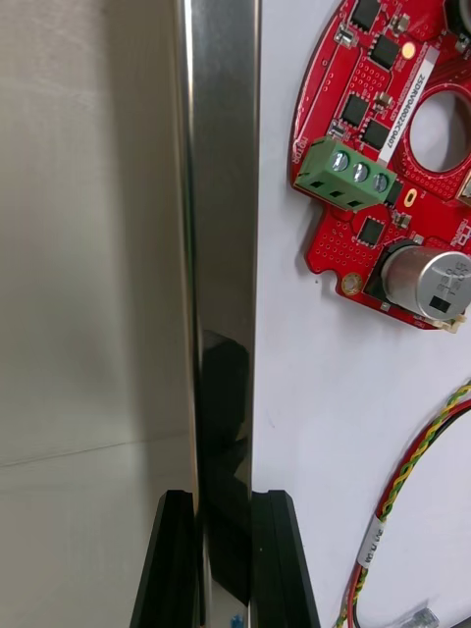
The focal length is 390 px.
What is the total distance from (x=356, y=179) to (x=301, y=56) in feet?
0.111

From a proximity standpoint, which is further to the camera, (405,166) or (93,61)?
(405,166)

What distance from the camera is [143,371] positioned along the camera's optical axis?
112 millimetres

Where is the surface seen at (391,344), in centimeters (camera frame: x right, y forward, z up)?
(5.9, 13.8, -1.1)

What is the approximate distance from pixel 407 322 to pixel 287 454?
6.3 centimetres

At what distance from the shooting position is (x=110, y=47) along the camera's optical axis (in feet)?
0.276

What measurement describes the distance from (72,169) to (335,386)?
10.6 centimetres

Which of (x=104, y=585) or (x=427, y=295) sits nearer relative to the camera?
(x=427, y=295)

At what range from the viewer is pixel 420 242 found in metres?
0.121

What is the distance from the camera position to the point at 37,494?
0.372 feet

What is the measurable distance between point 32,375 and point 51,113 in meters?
0.064

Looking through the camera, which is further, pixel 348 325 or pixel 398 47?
pixel 348 325

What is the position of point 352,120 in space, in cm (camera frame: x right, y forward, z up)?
(3.4, 10.4, 5.2)

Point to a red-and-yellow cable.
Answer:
[419,453]

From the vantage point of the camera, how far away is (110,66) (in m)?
0.085

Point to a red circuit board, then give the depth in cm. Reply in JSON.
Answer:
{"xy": [362, 87], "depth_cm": 10.2}

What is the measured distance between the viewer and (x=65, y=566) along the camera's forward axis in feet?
0.412

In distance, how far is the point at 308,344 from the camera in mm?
127

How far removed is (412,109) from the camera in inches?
4.21
